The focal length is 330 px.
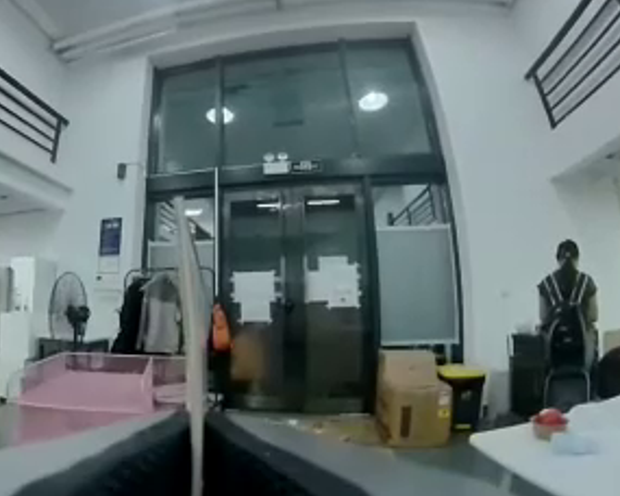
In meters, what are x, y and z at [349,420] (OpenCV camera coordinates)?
(0.445, 1.658, 3.055)

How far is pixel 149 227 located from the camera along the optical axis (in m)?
3.524

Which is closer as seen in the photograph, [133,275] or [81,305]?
[81,305]

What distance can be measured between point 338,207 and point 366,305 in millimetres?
1072

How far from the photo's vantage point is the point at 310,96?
3926mm

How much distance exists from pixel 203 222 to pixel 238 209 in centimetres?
42.5

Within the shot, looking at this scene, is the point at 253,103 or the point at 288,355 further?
the point at 253,103

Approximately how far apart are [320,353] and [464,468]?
5.618 feet

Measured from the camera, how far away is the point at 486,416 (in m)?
2.869

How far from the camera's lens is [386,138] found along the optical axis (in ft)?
12.597

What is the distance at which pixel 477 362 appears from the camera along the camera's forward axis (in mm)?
3102

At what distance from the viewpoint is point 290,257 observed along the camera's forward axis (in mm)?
3520

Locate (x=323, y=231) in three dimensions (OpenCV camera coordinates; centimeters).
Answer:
(14.2, -17.4, 358.2)

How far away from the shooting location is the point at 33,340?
2583 millimetres

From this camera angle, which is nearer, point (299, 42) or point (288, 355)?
point (288, 355)

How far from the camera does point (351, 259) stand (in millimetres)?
3536

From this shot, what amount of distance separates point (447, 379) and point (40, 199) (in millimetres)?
4597
